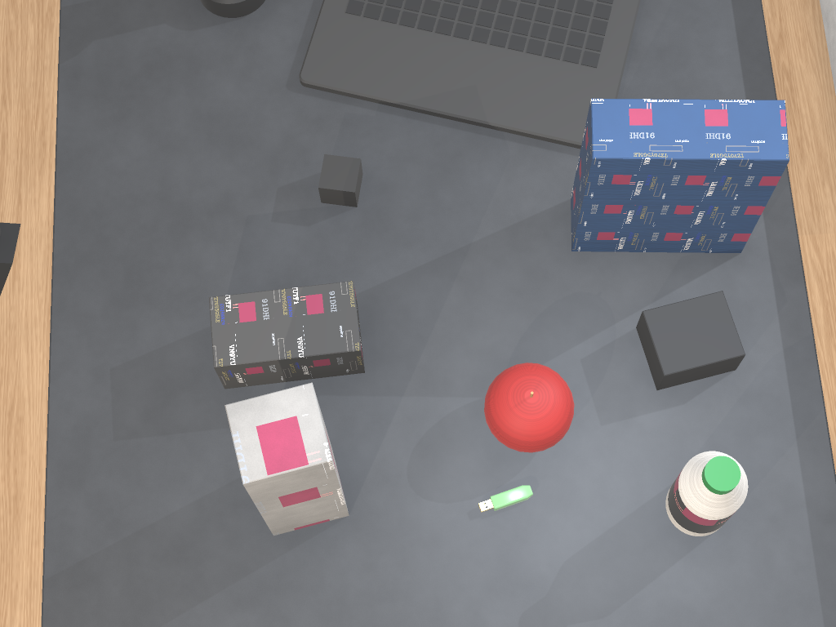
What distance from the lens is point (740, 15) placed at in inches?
58.32

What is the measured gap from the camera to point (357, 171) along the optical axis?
4.562 ft

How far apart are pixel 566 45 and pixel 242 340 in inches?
18.03

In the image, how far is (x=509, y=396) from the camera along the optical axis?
1276mm

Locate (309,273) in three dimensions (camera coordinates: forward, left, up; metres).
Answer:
(1.395, 0.106, 0.038)

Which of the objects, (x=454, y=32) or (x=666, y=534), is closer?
(x=666, y=534)

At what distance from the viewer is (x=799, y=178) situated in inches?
94.34

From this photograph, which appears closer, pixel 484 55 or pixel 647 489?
pixel 647 489

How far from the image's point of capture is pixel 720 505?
3.975ft

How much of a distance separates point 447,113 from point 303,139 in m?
0.147

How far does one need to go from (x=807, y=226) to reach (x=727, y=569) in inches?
46.99

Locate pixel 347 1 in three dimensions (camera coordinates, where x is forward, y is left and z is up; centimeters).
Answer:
(148.1, 7.3, 32.1)

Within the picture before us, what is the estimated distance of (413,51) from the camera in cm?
146.0

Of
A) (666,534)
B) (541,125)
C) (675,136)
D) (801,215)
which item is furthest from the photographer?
(801,215)

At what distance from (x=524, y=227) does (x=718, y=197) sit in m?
0.212

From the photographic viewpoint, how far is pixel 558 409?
1275mm

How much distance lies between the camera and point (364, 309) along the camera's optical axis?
1382 mm
